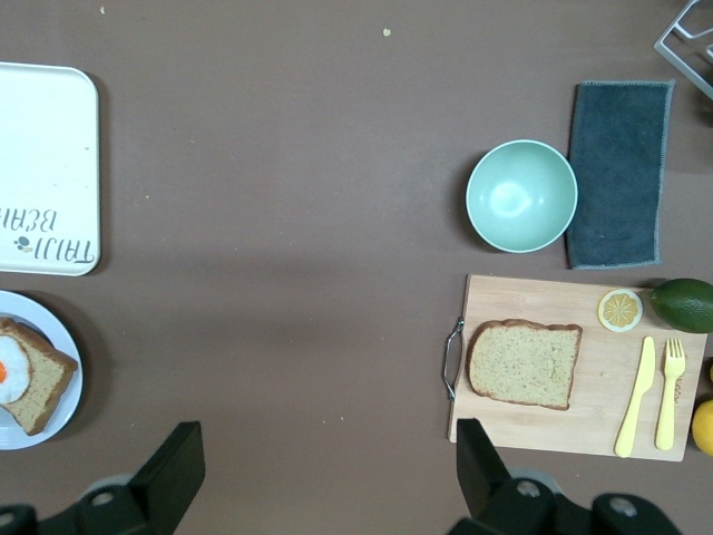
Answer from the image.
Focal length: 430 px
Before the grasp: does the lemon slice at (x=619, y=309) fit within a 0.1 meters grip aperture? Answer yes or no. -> yes
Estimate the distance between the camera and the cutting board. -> 0.595 meters from the camera.
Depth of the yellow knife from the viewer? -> I'd estimate 0.580 meters.
